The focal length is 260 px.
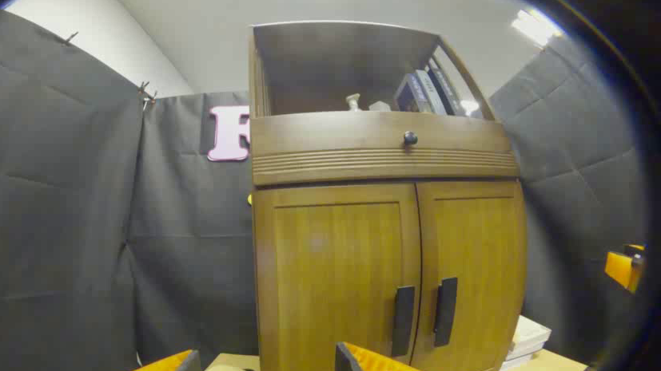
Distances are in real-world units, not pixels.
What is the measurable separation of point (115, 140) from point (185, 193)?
1.626ft

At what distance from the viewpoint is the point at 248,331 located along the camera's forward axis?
80.6cm

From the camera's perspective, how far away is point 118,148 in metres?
0.889

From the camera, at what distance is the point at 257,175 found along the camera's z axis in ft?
1.381

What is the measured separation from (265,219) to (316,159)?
14.7cm

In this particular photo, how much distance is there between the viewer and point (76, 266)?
0.514 meters

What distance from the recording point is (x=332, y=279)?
37.4 centimetres

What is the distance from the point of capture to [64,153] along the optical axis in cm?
57.0

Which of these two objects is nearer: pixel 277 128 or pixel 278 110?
pixel 277 128

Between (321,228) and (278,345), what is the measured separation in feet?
0.750

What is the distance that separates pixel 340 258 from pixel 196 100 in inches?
49.00

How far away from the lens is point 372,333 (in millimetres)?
350

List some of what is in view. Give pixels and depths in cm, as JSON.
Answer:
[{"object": "brown wooden shoe cabinet", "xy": [384, 213], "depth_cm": 42.0}, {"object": "round knob", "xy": [410, 138], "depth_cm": 46.5}]

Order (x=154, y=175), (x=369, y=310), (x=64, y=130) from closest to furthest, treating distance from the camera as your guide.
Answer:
(x=369, y=310)
(x=64, y=130)
(x=154, y=175)

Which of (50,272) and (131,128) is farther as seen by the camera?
(131,128)

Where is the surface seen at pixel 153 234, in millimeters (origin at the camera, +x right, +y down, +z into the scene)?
(-714, 209, 836)

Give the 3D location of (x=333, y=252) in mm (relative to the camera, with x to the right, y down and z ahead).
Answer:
(8, 119, 391)

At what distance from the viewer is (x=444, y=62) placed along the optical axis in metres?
0.724
